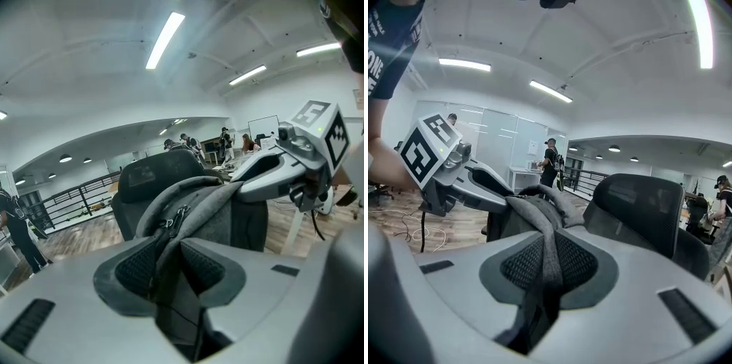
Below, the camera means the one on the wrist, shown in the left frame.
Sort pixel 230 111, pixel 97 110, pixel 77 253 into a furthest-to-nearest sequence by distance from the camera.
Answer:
1. pixel 230 111
2. pixel 97 110
3. pixel 77 253

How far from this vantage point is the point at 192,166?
398 mm

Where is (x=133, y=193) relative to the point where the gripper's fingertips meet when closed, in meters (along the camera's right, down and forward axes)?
(-0.181, -0.007, 0.286)

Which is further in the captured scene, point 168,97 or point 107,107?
point 168,97

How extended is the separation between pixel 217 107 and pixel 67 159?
255.18 inches

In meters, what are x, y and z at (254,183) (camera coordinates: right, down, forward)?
(0.094, 0.002, 0.128)

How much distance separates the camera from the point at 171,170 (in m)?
0.416

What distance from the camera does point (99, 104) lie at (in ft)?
6.295

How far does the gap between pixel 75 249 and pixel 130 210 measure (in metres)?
2.060

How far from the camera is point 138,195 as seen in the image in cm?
40.6

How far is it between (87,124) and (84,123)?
3.21 inches

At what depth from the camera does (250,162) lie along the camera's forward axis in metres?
0.161

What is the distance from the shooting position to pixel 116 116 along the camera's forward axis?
2.242 meters

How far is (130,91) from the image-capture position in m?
2.244

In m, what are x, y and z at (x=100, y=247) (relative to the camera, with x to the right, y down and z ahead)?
(-1.279, 1.069, 1.266)

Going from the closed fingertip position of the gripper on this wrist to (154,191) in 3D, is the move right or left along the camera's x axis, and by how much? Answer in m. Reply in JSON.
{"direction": "left", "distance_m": 0.103}

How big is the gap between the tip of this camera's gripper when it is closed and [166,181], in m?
0.325

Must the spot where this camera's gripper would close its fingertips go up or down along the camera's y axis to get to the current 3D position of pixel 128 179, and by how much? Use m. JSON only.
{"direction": "up", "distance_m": 0.067}

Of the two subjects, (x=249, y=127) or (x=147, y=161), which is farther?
(x=249, y=127)

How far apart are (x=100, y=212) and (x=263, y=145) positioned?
12.589ft

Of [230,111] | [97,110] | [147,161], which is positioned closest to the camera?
[147,161]

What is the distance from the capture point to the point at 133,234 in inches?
16.73

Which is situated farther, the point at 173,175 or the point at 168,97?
the point at 168,97

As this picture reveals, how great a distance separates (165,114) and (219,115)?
7.945 feet

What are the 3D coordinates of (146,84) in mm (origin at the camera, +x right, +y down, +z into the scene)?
(-955, -2916, 2399)

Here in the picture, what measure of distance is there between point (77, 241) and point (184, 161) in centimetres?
258.2

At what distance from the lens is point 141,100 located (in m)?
2.482
